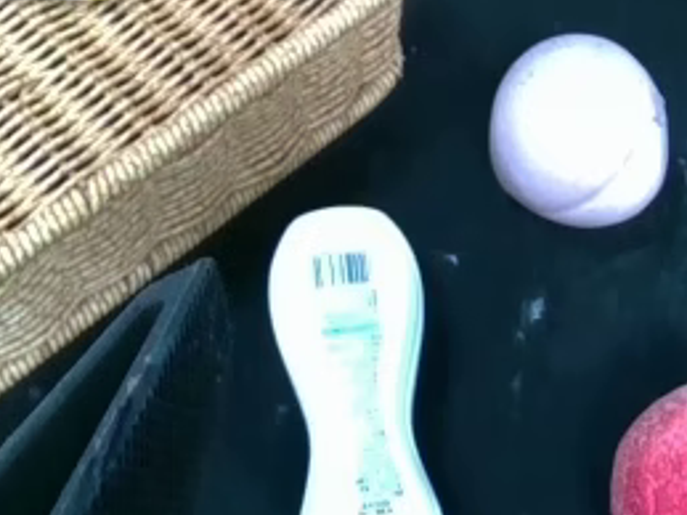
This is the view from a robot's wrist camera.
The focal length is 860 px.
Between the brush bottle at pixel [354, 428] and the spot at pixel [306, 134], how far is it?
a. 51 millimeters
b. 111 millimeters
b.
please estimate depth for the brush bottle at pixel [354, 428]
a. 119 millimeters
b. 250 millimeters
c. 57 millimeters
b.
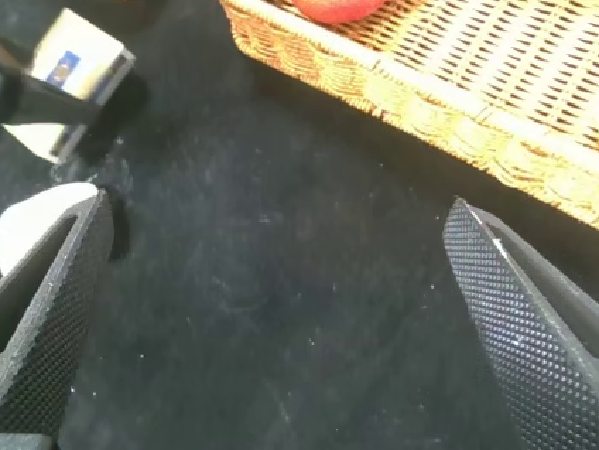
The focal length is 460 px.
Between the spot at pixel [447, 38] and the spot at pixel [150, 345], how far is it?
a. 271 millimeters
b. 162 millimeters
a.
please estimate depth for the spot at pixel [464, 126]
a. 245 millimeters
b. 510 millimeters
a.
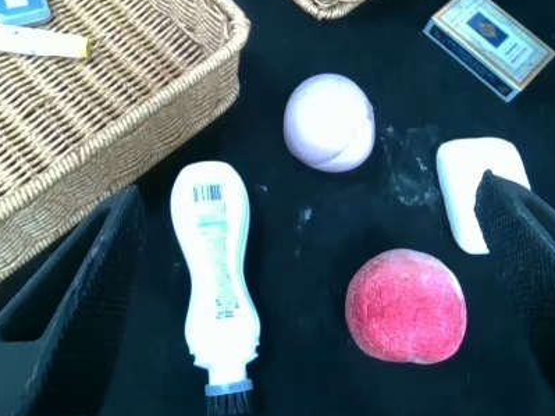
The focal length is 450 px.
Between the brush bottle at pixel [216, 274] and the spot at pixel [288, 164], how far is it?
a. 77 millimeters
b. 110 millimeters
b.
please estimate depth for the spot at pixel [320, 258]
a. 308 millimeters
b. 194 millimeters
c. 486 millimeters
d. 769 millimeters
a.
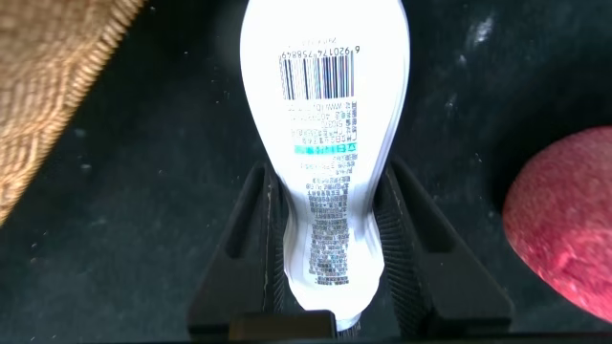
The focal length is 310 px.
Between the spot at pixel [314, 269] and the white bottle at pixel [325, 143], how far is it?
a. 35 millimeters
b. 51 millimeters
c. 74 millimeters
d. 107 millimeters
b.
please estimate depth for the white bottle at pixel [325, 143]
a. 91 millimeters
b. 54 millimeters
a.
